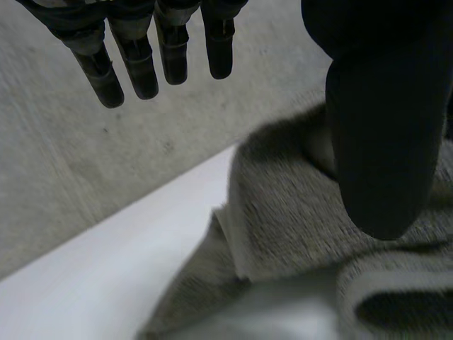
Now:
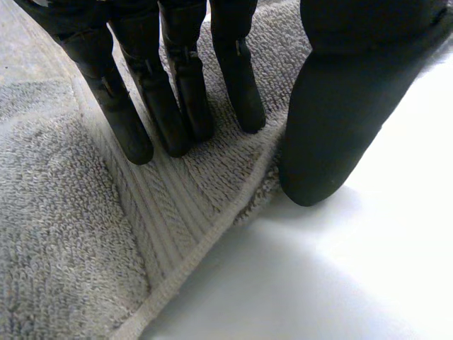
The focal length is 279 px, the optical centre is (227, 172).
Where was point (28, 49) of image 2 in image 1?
[51, 187]
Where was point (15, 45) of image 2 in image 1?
[39, 185]
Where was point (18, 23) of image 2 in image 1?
[48, 163]
